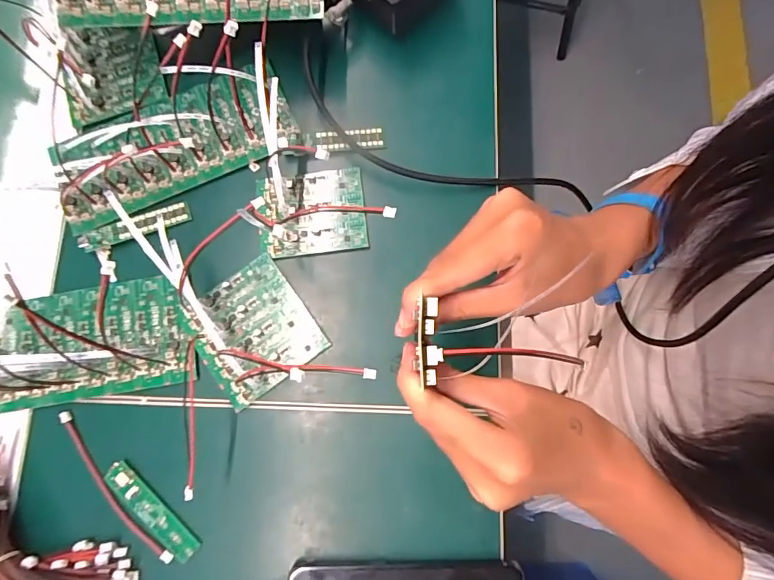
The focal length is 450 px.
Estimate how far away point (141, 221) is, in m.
0.354
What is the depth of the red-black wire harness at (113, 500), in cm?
32.6
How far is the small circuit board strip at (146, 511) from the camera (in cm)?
31.6
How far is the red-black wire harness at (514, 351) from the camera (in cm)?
20.8
